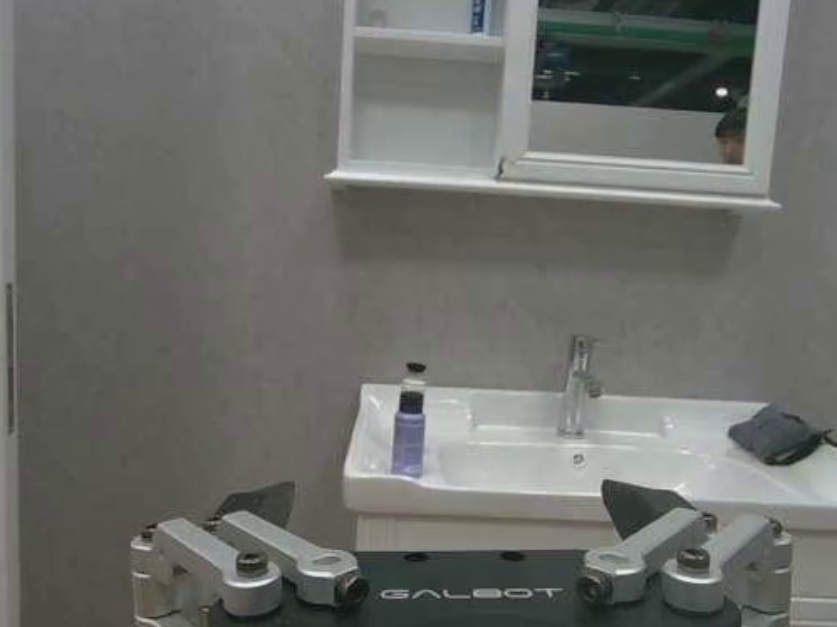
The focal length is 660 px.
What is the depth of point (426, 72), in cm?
117.3
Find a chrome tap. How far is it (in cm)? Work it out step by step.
Pixel: (582, 384)
Endpoints: (576, 436), (589, 336)
Apparent size = sqrt((589 - 576)**2 + (436 - 336)**2) = 101 px
True size ~ 18.6 cm
Depth = focal length * true size / apparent size = 660 * 18.6 / 101 = 121.5 cm
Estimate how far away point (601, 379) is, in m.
1.266
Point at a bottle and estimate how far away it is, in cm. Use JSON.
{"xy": [410, 433], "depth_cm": 91.5}
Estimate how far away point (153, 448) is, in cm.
125.6
